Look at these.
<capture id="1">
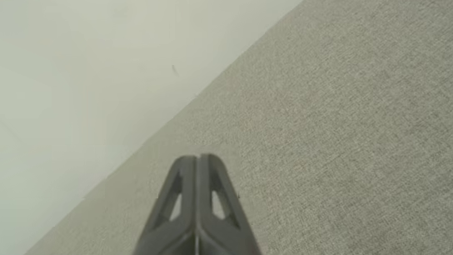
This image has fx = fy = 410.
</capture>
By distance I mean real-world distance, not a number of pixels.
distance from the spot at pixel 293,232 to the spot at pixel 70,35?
0.478 meters.
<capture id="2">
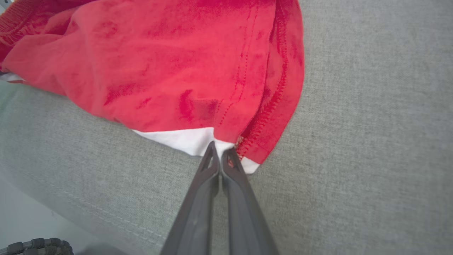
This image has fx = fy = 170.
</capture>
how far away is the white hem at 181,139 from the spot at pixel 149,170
0.031 meters.
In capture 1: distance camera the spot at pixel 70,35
0.588 meters.
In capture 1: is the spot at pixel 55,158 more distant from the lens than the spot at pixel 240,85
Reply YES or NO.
YES.
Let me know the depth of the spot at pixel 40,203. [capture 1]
0.713 meters.
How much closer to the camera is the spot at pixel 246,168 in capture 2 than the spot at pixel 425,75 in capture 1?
0.148 meters.
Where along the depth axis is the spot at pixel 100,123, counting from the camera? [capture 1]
0.652 meters.
